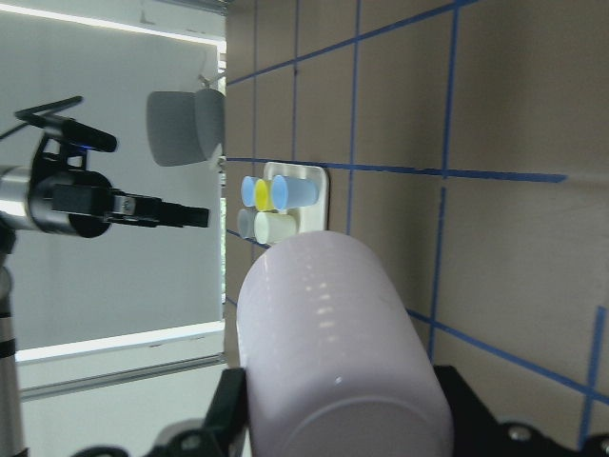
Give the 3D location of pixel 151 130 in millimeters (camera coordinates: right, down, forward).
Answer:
(-712, -449, 2037)

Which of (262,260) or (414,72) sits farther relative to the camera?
(414,72)

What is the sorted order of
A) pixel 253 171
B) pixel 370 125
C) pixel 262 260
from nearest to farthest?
pixel 262 260 → pixel 370 125 → pixel 253 171

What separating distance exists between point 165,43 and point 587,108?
210.6 centimetres

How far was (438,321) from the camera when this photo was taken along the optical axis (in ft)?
2.284

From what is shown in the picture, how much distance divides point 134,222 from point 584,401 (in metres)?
0.534

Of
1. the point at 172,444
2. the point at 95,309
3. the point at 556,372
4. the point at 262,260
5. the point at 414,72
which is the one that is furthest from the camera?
the point at 95,309

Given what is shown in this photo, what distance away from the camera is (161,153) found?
2032 mm

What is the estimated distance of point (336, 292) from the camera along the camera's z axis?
0.138m

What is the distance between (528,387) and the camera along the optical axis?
56.5 centimetres

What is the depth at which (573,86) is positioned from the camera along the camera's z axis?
19.66 inches

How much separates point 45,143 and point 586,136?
0.603 meters

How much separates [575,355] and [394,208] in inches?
13.95

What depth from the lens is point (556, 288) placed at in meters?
0.529

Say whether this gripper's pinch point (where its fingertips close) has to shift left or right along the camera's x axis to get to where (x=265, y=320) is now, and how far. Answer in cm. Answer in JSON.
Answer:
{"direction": "left", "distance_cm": 2.5}

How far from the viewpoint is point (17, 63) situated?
75.54 inches

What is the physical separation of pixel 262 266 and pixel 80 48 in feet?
7.463

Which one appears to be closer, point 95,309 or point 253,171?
point 253,171

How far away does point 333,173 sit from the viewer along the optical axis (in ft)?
3.054

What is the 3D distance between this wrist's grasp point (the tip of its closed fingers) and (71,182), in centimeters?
41.6

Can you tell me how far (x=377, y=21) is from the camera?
0.787 meters

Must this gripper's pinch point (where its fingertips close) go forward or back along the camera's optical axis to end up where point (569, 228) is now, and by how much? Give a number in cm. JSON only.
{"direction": "forward", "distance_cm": 35.1}

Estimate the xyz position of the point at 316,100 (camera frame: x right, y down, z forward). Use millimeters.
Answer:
(22, -281, 971)

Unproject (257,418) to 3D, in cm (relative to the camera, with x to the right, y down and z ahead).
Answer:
(-1.3, 5.1, 11.8)

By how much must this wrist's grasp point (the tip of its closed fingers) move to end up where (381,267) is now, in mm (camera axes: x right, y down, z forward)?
(16, -43, 5)

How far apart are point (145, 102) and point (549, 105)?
2.024m

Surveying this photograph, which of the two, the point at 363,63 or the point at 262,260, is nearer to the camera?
the point at 262,260
